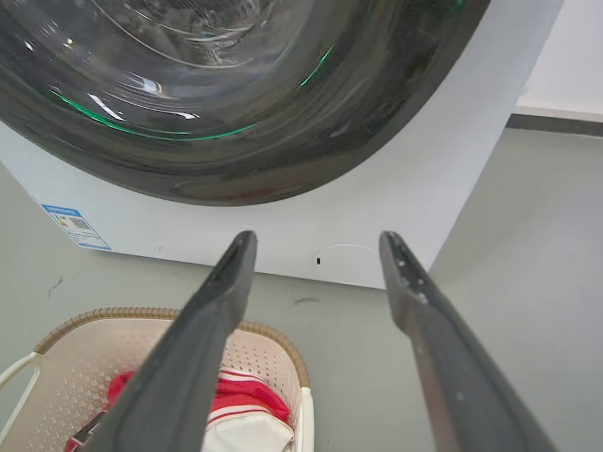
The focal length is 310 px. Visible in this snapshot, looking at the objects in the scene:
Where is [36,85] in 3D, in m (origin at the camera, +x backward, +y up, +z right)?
(-0.305, 0.140, -0.264)

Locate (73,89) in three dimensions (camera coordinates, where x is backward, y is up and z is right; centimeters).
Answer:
(-31.1, 13.8, -23.0)

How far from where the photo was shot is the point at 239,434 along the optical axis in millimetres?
367

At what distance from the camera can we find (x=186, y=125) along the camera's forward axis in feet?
1.062

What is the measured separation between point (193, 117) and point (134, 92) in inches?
2.61

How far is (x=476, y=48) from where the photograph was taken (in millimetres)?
227

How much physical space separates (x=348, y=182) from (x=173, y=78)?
0.216 m

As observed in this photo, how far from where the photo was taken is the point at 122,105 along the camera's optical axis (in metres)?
0.321

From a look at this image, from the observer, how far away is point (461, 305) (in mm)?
526

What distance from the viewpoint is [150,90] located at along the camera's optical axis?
0.321 m

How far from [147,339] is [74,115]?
27.4cm

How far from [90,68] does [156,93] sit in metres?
0.066

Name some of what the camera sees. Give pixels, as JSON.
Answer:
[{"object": "dark skirting", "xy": [579, 125]}, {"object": "laundry basket", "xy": [95, 339]}]

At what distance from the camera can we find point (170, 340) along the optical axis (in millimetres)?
72

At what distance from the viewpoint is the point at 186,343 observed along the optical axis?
0.235 feet
